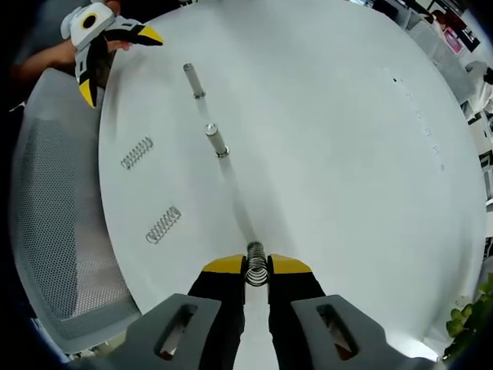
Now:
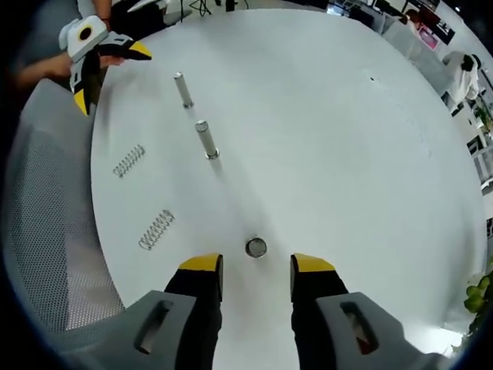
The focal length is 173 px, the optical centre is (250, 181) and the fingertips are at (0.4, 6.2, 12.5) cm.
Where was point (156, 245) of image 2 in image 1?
[162, 240]
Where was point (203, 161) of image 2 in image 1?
[212, 158]
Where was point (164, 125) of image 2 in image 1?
[173, 116]
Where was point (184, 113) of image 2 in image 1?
[195, 105]
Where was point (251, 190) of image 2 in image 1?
[258, 193]
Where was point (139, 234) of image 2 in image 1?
[147, 228]
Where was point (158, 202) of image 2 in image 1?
[165, 197]
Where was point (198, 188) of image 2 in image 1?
[206, 186]
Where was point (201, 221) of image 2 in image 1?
[207, 220]
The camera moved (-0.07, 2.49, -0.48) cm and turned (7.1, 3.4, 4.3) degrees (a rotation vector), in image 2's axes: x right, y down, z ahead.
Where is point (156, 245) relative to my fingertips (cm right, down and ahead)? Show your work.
Same point in image 1: (162, 240)
Lens distortion: noticeable, but triangulation still works here
Corrected for the turn = (162, 240) rotated by (-7.1, -3.4, -4.3) degrees = (149, 275)
Parallax in y = 275 - 245 = 30 px
Pixels from centre = 275 - 181 = 94 px
Depth = (focal length * move down - pixels from centre * move ahead) / parallax = (173 * 2.49 - 94 * (-0.48)) / 30 = (430.77 - (-45.12)) / 30 = 475.89 / 30 = 15.9 cm
Right of the camera ≈ -10.3 cm
Down from the camera ≈ 7.0 cm
From the fingertips = (right, down, depth) - fingertips = (-10.3, 7.0, 15.9) - (0.4, 6.2, 12.5) = (-10.7, 0.8, 3.4) cm
Is that point where the fingertips would close? no
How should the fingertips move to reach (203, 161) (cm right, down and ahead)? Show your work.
Same point in image 1: (212, 158)
Lens distortion: small
Corrected for the turn = (212, 158) rotated by (-7.1, -3.4, -4.3) degrees = (201, 183)
Parallax in y = 183 - 161 = 22 px
Pixels from centre = 183 - 181 = 2 px
Depth = (focal length * move down - pixels from centre * move ahead) / parallax = (173 * 2.49 - 2 * (-0.48)) / 22 = (430.77 - (-0.96)) / 22 = 431.73 / 22 = 19.6 cm
Right of the camera ≈ -5.5 cm
Down from the camera ≈ -2.3 cm
From the fingertips = (right, down, depth) - fingertips = (-5.5, -2.3, 19.6) - (0.4, 6.2, 12.5) = (-5.9, -8.5, 7.1) cm
Is that point where the fingertips would close? no
